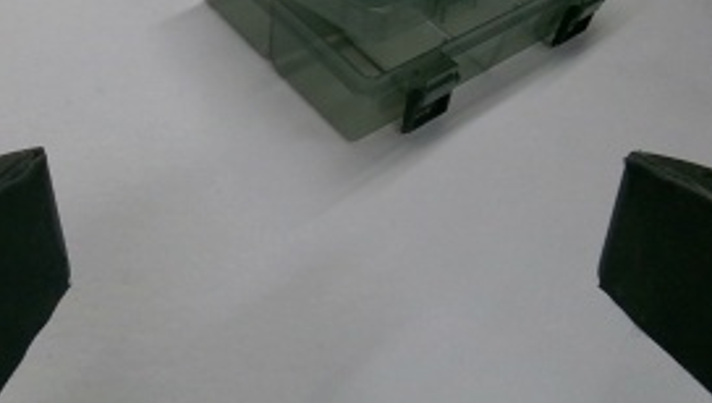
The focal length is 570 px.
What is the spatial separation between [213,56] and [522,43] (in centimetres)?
16.0

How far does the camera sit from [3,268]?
0.07 metres

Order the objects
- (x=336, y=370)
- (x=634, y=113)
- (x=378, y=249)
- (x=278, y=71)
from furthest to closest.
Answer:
(x=634, y=113), (x=278, y=71), (x=378, y=249), (x=336, y=370)

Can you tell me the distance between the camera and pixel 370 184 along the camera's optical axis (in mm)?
250

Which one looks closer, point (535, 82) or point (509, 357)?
point (509, 357)

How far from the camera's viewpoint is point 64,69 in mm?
258

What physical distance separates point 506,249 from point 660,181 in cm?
16.0

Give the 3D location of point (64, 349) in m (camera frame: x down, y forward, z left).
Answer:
(0.051, 0.183, 0.100)

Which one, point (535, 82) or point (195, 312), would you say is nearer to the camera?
point (195, 312)

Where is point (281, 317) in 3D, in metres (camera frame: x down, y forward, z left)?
(0.043, 0.206, 0.028)

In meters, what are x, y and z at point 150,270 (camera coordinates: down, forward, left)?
(0.026, 0.206, 0.077)

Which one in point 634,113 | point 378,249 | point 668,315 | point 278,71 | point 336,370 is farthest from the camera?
point 634,113

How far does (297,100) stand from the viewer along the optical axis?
0.27 metres

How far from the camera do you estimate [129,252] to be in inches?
8.25

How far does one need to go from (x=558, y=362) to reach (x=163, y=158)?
0.18 m

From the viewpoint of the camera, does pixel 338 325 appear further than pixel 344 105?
No

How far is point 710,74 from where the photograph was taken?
13.39 inches

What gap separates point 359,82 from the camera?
227 mm

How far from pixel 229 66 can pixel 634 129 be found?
20.6 centimetres

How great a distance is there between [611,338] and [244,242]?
0.15m

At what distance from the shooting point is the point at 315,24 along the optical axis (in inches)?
9.62

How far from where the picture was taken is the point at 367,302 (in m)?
0.22

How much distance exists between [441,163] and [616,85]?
0.403 feet
